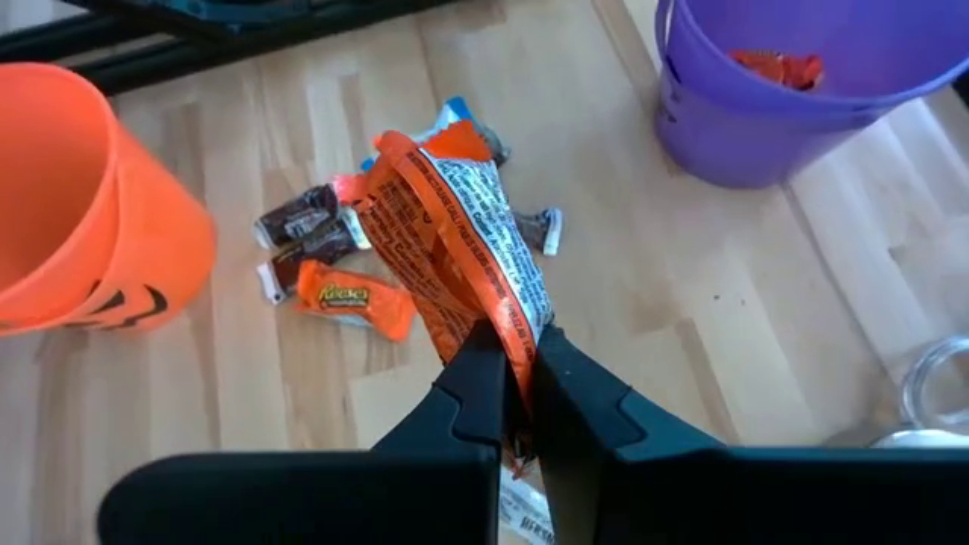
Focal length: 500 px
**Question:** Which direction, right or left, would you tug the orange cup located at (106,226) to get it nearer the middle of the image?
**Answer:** right

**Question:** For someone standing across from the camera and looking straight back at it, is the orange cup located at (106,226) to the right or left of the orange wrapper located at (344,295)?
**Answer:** right

